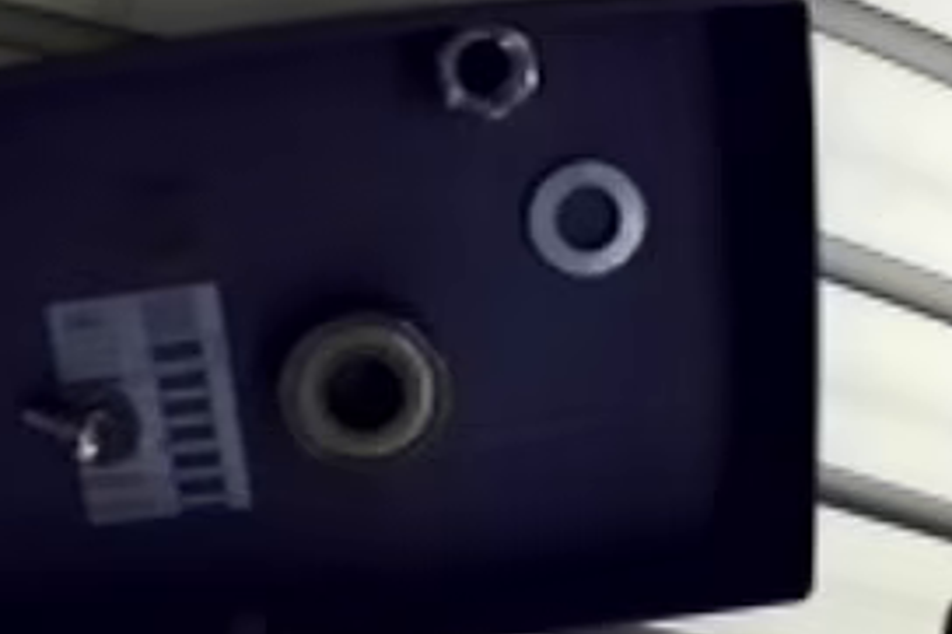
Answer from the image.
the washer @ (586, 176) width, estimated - 2.3 cm
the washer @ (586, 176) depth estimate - 25.7 cm
